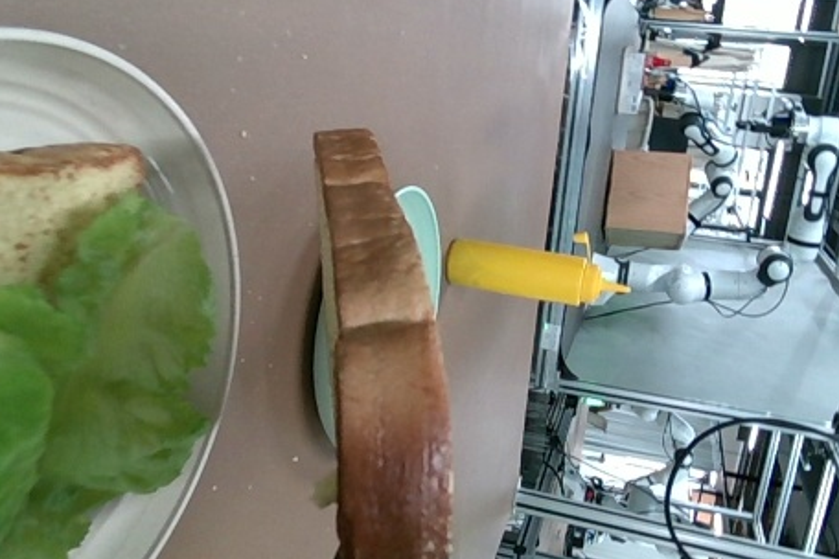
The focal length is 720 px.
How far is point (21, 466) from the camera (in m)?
0.190
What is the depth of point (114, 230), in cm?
22.3
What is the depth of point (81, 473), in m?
0.215
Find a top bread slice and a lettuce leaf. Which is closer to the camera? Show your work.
Top bread slice: pixel (381, 319), depth ≈ 13.2 cm
Lettuce leaf: pixel (78, 420), depth ≈ 21.1 cm
Compare the depths: 13.2 < 21.1
Answer: top bread slice
